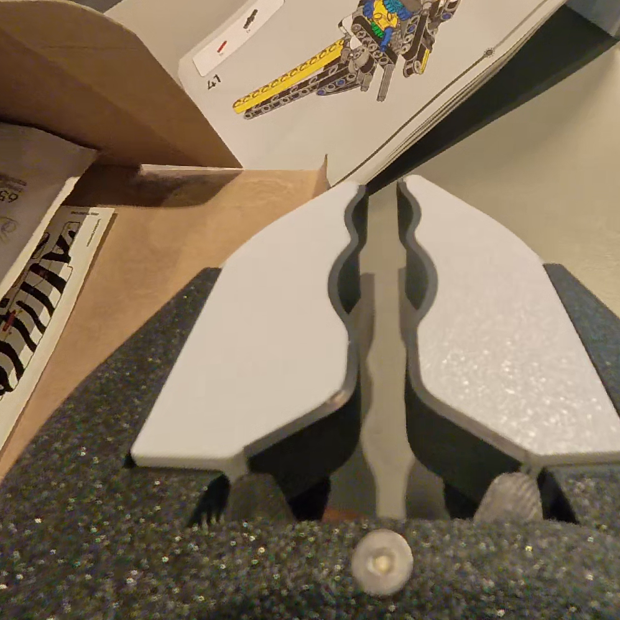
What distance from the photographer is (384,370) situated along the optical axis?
0.165 m

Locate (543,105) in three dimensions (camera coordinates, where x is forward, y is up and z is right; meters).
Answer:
(0.171, 0.079, 0.090)

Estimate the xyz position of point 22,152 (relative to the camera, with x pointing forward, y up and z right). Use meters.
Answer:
(0.214, 0.066, -0.113)

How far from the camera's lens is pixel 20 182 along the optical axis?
21.2 centimetres

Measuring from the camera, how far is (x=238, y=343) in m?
0.084

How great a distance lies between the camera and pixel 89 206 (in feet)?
0.761

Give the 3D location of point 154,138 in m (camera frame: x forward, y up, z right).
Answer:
(0.200, 0.070, -0.060)

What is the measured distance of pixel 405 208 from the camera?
11.6 centimetres

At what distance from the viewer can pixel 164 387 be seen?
3.13 inches

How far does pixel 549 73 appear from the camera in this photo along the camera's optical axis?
0.573 ft

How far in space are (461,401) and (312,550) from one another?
2.8 centimetres

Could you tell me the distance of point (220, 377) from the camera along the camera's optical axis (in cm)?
8.0

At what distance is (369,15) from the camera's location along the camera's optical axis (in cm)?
18.7
